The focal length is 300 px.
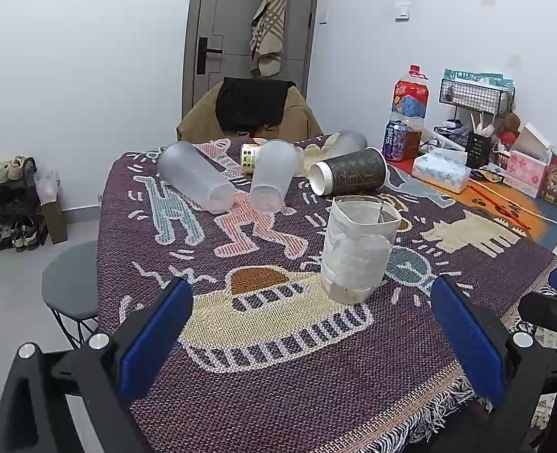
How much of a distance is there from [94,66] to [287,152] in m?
1.58

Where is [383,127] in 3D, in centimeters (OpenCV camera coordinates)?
(56.3, -53.1, 148.0)

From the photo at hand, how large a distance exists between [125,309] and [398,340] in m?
0.27

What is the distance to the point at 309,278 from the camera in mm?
351

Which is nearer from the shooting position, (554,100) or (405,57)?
(554,100)

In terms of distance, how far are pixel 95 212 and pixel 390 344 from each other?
205.8 centimetres

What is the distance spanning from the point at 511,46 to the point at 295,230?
3.673 ft

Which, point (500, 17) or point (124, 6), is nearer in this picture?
point (500, 17)

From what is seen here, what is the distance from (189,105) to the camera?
174.6 cm

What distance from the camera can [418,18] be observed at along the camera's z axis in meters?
1.06

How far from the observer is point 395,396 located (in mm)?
212

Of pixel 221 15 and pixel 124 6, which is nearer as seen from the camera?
pixel 124 6

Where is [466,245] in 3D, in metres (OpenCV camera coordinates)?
(0.310, 0.038, 0.425)

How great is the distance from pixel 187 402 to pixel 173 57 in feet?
6.12

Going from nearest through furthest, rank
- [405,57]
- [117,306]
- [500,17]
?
[117,306] < [500,17] < [405,57]

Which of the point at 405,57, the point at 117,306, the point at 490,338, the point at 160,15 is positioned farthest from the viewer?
the point at 160,15

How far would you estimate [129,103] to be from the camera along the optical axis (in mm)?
1564

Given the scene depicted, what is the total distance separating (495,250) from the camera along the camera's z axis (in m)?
0.41

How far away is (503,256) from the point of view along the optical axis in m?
0.39

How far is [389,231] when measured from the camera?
0.872ft

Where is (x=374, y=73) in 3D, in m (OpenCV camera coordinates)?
(0.521, -0.842, 1.430)

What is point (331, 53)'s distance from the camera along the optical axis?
170.3 centimetres

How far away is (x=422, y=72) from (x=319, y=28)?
97.7cm
